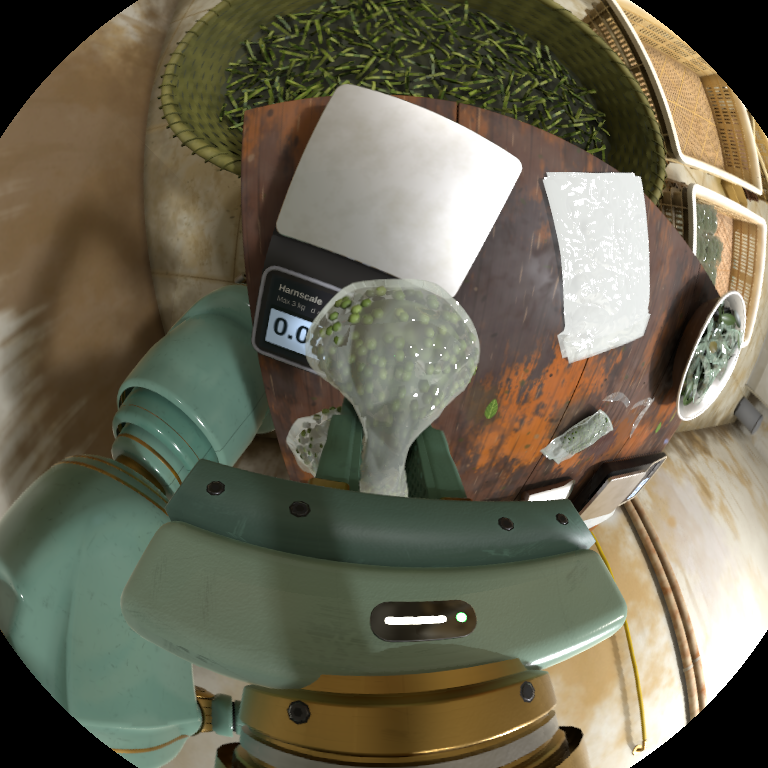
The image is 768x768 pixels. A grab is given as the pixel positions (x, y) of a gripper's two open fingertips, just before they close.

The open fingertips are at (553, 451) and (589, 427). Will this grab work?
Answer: No

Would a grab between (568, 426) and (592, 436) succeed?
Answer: Yes

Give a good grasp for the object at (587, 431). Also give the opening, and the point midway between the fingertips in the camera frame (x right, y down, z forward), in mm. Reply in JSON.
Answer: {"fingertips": [[571, 422], [609, 415]], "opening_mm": 88, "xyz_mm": [348, 59, 367]}

